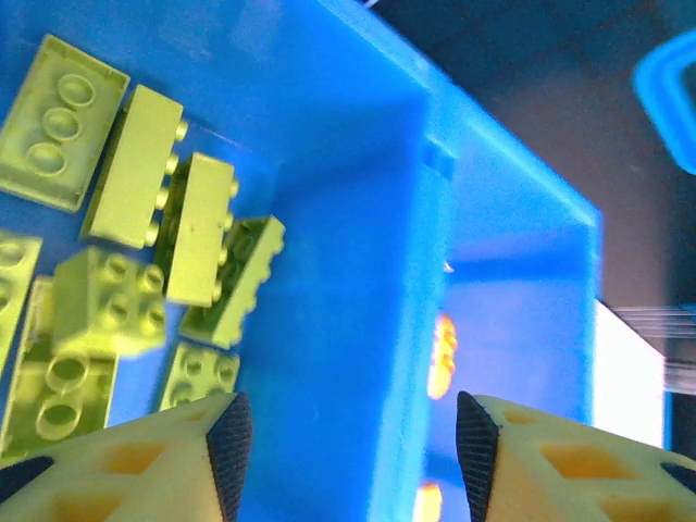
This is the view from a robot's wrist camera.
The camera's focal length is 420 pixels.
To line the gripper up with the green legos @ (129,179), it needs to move 8.7 cm left.
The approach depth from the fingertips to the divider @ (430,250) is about 7.3 cm.
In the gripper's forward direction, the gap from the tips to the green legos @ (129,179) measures 8.9 cm.
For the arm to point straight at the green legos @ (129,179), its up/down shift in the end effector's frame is 2.7 cm up.
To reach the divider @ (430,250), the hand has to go right.
